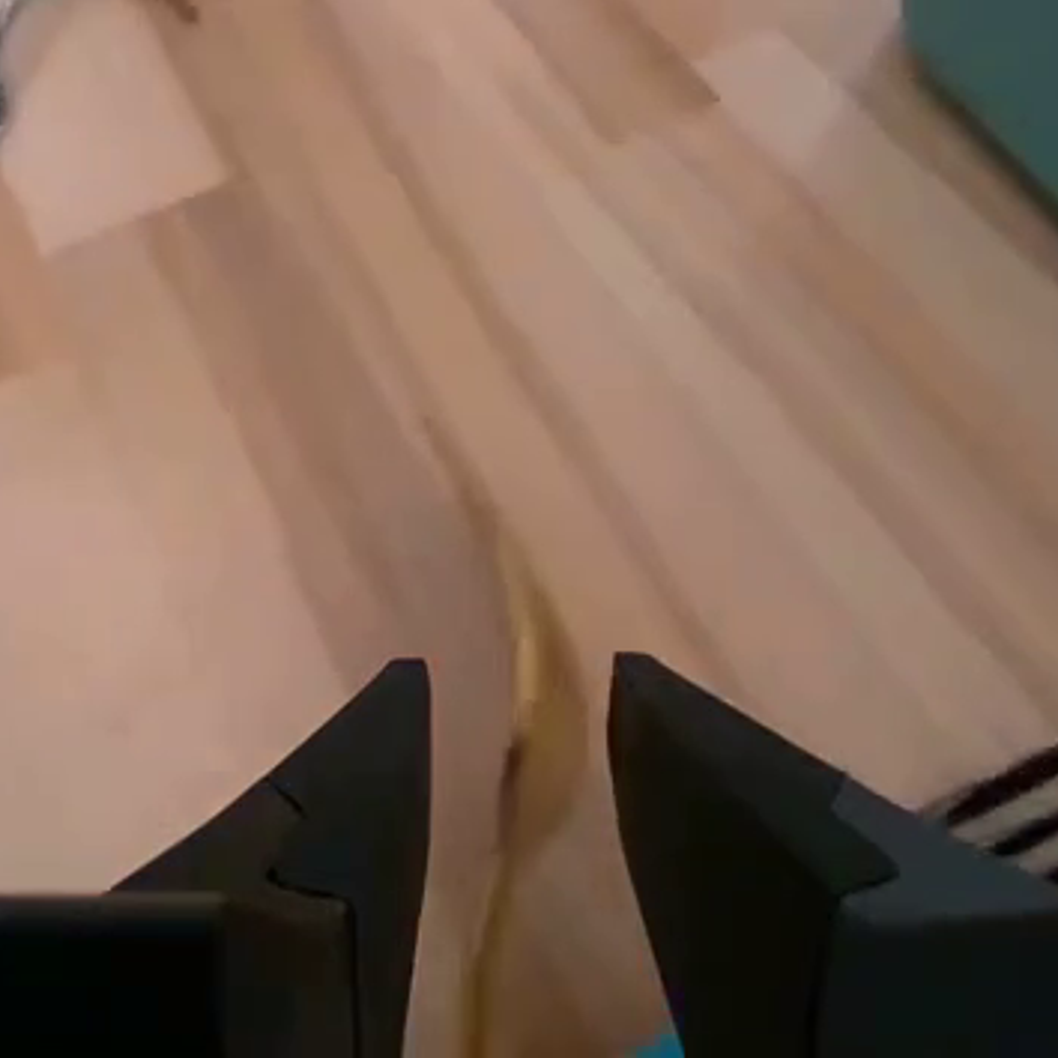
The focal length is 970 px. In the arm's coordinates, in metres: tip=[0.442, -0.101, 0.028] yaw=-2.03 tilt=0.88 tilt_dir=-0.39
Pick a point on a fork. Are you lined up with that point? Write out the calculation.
Fork: pixel (1032, 772)
Where the gripper would land if lowered straight down: (531, 772)
Offset right in the picture ~ 0.069 m
Offset up in the picture ~ -0.002 m
Picture right, in the arm's axes = (cos(yaw), sin(yaw)) = (cos(-2.03), sin(-2.03)) = (-0.443, -0.896)
Picture up, in the arm's axes = (-sin(yaw), cos(yaw)) = (0.896, -0.443)
Move = offset right * picture right + offset up * picture up = 0.069 * (-0.443, -0.896) + (-0.002) * (0.896, -0.443) = (-0.032, -0.061) m
Goal = tip + move = (0.442, -0.101) + (-0.032, -0.061) = (0.410, -0.162) m
Length of the move = sqrt((-0.032)**2 + (-0.061)**2) = 0.069 m
Lined up (within 0.02 m)? 0.069 >= 0.02, so no
